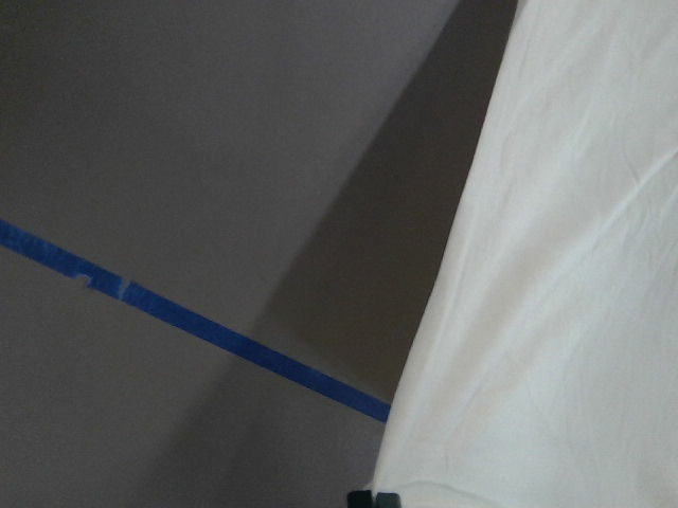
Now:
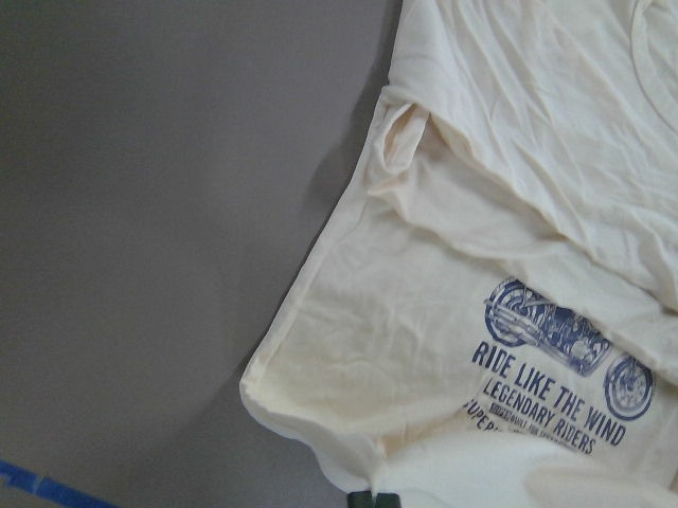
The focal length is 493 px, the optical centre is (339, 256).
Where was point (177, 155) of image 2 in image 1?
out of view
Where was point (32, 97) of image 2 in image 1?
out of view
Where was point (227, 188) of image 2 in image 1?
out of view
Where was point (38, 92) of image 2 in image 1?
out of view
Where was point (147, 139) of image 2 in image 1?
out of view
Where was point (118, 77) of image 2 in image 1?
out of view
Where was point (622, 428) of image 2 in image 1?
out of view
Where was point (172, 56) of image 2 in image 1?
out of view
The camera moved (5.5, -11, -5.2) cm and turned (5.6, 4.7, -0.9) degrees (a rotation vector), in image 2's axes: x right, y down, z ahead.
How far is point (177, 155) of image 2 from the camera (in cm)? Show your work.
Match in image 1: out of view, so can't triangulate
Estimated depth ≈ 28.2 cm
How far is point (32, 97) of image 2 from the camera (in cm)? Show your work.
Match in image 1: out of view, so can't triangulate
Estimated depth ≈ 26.0 cm
